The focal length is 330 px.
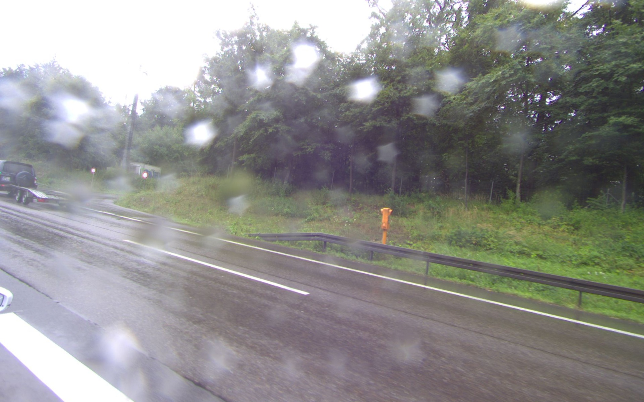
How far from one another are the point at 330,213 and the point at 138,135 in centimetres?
5037

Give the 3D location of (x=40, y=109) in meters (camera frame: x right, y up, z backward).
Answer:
(-39.61, 13.58, -46.30)

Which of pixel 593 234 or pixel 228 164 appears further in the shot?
pixel 228 164

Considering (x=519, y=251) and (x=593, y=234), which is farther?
(x=593, y=234)

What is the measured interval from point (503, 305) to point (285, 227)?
31.9ft

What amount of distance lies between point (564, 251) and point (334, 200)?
11739mm

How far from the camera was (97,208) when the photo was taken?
1542 centimetres

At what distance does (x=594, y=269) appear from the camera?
34.4ft

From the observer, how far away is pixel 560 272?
10.5m

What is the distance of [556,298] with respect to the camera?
918 cm

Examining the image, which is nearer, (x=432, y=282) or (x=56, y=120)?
(x=432, y=282)

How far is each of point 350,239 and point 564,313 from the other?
662cm

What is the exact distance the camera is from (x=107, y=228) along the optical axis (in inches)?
440

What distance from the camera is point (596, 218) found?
14104 millimetres

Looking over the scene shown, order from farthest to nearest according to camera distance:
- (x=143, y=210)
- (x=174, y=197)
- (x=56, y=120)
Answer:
(x=56, y=120)
(x=174, y=197)
(x=143, y=210)

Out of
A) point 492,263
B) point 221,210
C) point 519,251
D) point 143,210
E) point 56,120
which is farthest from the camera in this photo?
point 56,120

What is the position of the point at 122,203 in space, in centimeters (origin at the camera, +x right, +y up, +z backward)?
(-1431, 43, -2358)

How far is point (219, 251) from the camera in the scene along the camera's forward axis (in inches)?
369

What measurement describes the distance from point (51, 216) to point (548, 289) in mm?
18912

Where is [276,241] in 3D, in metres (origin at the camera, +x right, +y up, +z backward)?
(-2.05, -1.31, -14.42)

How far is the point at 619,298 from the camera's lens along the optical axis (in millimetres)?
8349

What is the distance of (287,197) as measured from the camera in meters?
20.7

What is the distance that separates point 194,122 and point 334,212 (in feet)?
72.8
